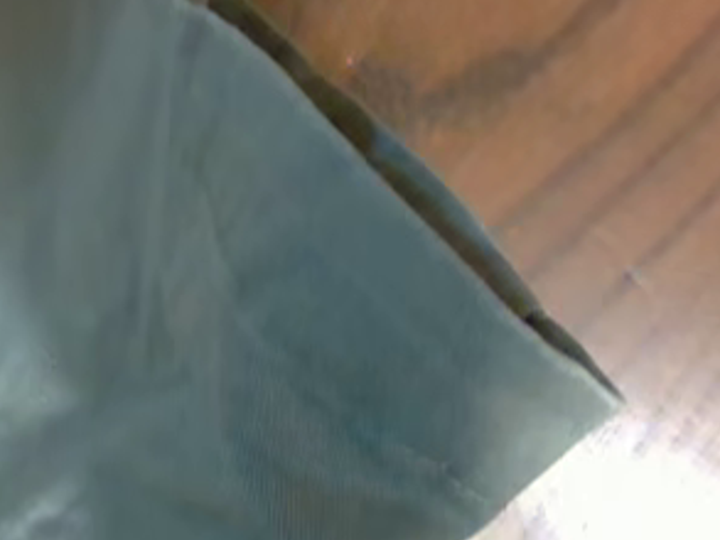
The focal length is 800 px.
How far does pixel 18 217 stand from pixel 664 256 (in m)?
0.155

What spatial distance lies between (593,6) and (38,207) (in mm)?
138

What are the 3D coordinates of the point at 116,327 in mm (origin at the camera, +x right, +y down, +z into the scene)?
(-59, 14, 189)

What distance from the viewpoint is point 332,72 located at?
0.613 ft

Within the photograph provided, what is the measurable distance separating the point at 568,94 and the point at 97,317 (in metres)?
0.123

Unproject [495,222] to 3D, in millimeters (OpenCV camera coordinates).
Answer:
(32, -11, 192)

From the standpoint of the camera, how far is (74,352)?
191 mm

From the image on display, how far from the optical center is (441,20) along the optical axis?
0.186m

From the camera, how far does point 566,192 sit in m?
0.192

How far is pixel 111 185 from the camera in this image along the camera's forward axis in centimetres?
18.5

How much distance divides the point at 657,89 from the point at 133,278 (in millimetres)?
129

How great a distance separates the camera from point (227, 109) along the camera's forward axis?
17.7 cm

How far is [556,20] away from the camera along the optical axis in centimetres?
18.7

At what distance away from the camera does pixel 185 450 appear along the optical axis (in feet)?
0.624
